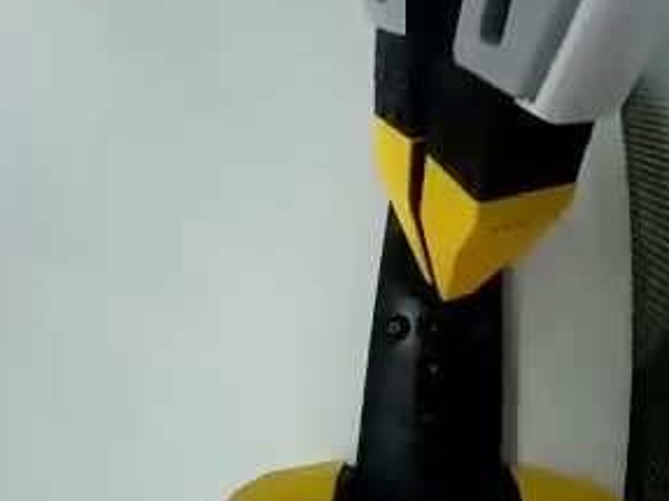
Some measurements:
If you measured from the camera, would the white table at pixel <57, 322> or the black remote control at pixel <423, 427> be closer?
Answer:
The black remote control
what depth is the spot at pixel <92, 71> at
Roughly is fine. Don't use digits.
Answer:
Eleven inches
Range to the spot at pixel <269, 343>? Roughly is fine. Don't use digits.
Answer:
Six inches
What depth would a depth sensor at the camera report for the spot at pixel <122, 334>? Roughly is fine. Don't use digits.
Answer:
Seven inches
